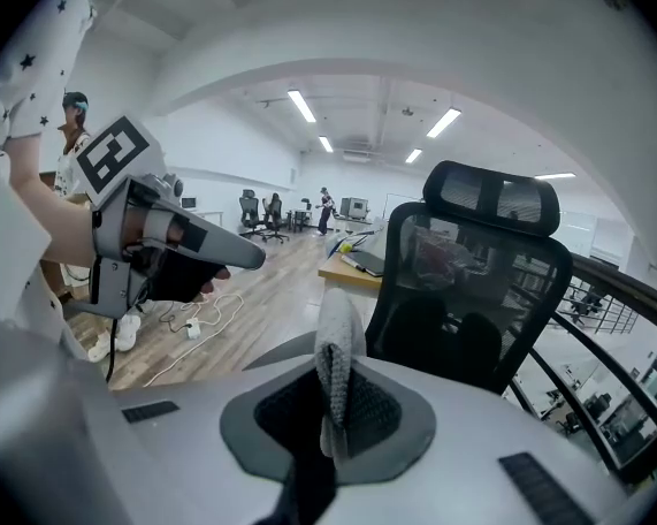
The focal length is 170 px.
1. Report the depth value at point column 227, row 176.
~3.24 m
2. Please estimate how far point column 464, row 134 lies from point column 185, row 180.
~5.38 m
3. Point column 345, row 161 — depth?
~5.45 m
4. Tell me the distance from the viewpoint to point column 464, row 134.
~2.55 m
